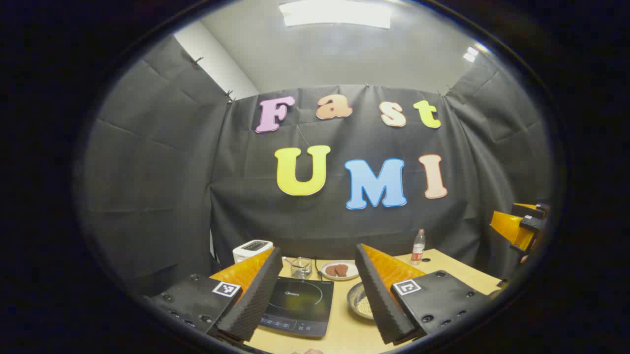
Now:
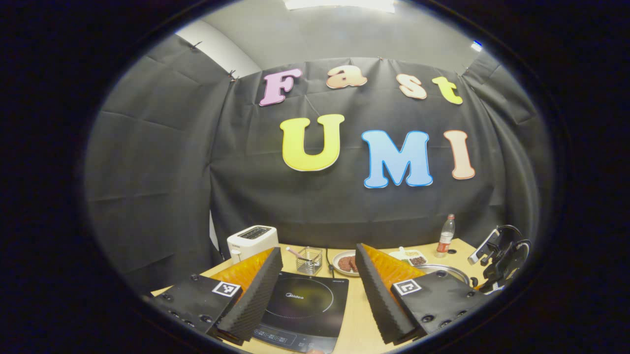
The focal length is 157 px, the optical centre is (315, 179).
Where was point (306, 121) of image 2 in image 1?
[297, 151]
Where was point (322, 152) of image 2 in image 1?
[310, 179]
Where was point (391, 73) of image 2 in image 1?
[375, 102]
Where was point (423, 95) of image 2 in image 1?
[402, 123]
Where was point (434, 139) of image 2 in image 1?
[410, 164]
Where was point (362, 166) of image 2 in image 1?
[345, 191]
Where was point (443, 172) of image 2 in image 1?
[416, 193]
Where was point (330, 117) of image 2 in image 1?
[319, 148]
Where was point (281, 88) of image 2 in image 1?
[276, 116]
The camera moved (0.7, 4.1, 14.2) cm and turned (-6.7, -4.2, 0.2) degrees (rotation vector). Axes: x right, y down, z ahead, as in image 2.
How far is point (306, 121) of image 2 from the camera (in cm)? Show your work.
Match in image 1: (297, 151)
Lens distortion: too large to triangulate
Depth by eye ≈ 79.0 cm
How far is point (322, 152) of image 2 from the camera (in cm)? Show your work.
Match in image 1: (310, 179)
Lens distortion: small
With the camera's turn undone = (310, 179) rotated by (6.7, 4.2, -0.2) degrees = (322, 161)
Parallax in y = 161 - 152 = 9 px, too small to triangulate
Depth by eye ≈ 74.4 cm
